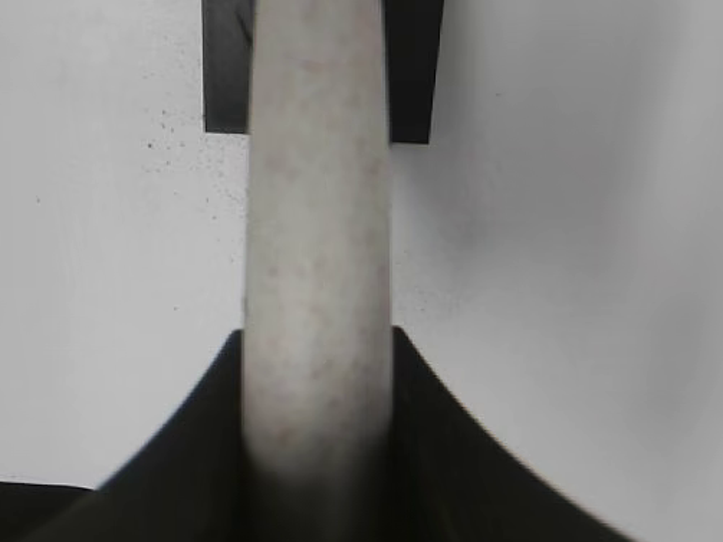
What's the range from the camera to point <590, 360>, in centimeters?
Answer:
28.9 cm.
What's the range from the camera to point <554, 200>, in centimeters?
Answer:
26.0 cm.
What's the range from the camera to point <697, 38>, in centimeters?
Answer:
23.7 cm.
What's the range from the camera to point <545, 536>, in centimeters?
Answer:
6.6 cm.
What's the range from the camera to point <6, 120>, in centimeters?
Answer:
24.0 cm.
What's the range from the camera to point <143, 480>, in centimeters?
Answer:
7.6 cm.
